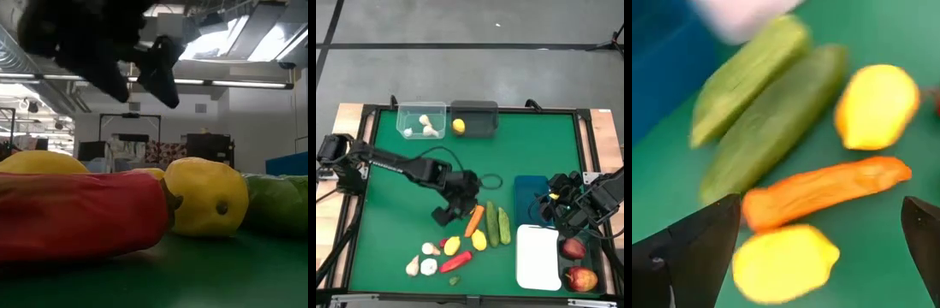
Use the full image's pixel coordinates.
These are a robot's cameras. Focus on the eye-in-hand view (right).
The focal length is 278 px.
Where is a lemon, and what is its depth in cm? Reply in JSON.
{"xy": [783, 260], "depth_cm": 16.3}
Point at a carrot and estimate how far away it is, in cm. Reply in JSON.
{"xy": [821, 192], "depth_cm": 17.9}
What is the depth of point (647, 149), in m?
0.238
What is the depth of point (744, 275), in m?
0.169
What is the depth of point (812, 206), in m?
0.179
